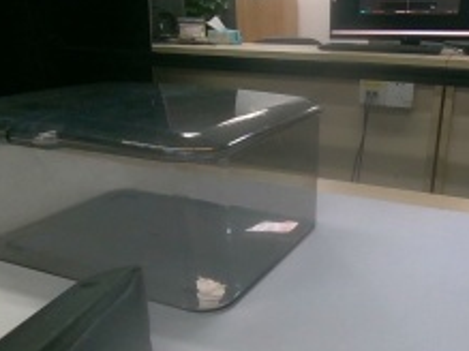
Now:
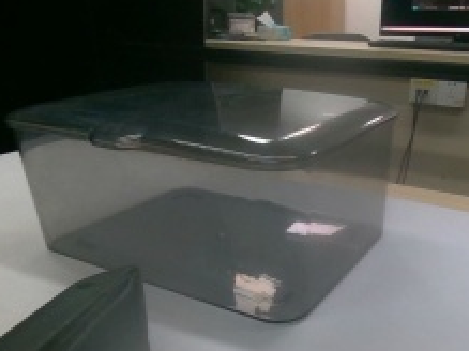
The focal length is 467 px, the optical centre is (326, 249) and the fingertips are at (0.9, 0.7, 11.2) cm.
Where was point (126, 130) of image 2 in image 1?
[43, 127]
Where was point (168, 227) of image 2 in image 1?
[93, 224]
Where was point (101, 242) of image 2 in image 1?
[30, 244]
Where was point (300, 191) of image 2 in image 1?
[221, 184]
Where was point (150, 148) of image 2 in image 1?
[68, 144]
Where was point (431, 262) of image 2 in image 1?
[362, 250]
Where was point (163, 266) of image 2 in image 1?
[93, 263]
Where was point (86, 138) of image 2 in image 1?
[3, 136]
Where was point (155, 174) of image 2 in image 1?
[81, 174]
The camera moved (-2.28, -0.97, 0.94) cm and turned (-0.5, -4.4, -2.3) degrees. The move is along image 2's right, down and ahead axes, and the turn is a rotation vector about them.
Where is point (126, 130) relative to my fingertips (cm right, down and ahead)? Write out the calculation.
In image 1: (43, 127)
Lens distortion: small
With the camera's turn undone = (43, 127) rotated by (0.5, 4.4, 2.3) degrees = (94, 118)
Parallax in x = 94 − 126 = -32 px
Pixels from centre = 94 − 326 = -232 px
Depth = (focal length × move right − pixels from centre × move ahead) / parallax = (467 × (-2.28) − (-232) × 0.94) / (-32) = (-1064.76 − (-218.08)) / (-32) = -846.68 / (-32) = 26.5 cm
Right of the camera = (x − centre x) × depth / focal length = (126 − 326) × 26.5 / 467 = -11.3 cm
Down from the camera = (y − centre y) × depth / focal length = (130 − 249) × 26.5 / 467 = -6.8 cm
From the fingertips = (right, down, depth) − fingertips = (-11.3, -6.8, 26.5) − (0.9, 0.7, 11.2) = (-12.2, -7.5, 15.3) cm
Would closing now pinch that exact spot? no
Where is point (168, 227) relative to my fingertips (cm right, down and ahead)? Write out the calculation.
In image 1: (93, 224)
Lens distortion: small
With the camera's turn undone = (93, 224) rotated by (0.5, 4.4, 2.3) degrees = (137, 213)
Parallax in x = 137 − 168 = -31 px
Pixels from centre = 137 − 326 = -189 px
Depth = (focal length × move right − pixels from centre × move ahead) / parallax = (467 × (-2.28) − (-189) × 0.94) / (-31) = (-1064.76 − (-177.66)) / (-31) = -887.1 / (-31) = 28.6 cm
Right of the camera = (x − centre x) × depth / focal length = (168 − 326) × 28.6 / 467 = -9.7 cm
Down from the camera = (y − centre y) × depth / focal length = (227 − 249) × 28.6 / 467 = -1.3 cm
From the fingertips = (right, down, depth) − fingertips = (-9.7, -1.3, 28.6) − (0.9, 0.7, 11.2) = (-10.6, -2.0, 17.4) cm
Would closing now pinch that exact spot? no
